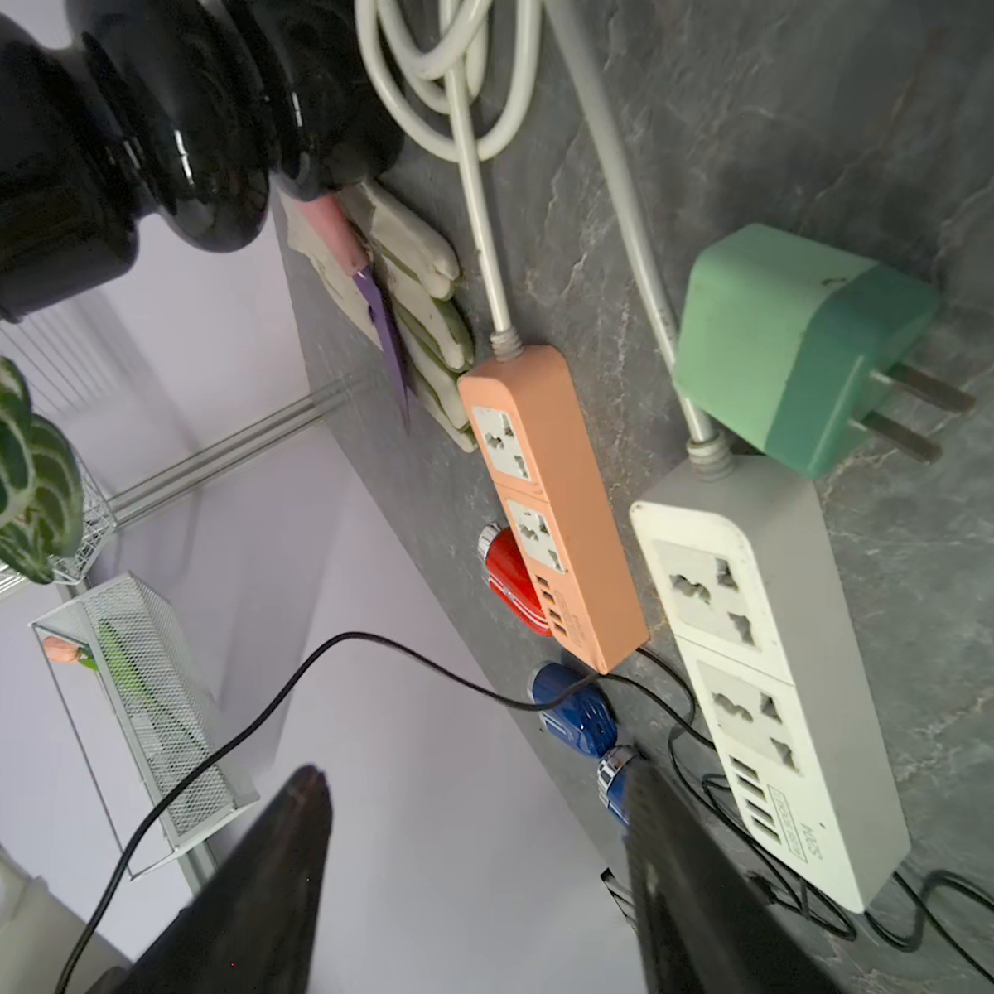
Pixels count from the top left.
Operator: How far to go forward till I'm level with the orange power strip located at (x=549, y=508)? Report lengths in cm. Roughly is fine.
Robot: 16 cm.
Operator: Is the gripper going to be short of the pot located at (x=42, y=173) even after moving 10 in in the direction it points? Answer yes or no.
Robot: No.
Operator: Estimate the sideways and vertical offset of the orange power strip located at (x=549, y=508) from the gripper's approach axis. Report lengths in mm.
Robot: Right 33 mm; down 32 mm.
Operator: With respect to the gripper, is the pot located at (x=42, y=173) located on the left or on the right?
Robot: Left.
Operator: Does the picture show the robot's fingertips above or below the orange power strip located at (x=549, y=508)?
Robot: Below.
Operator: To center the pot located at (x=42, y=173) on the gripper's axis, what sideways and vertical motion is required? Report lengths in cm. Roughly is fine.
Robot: Left 15 cm; up 9 cm.
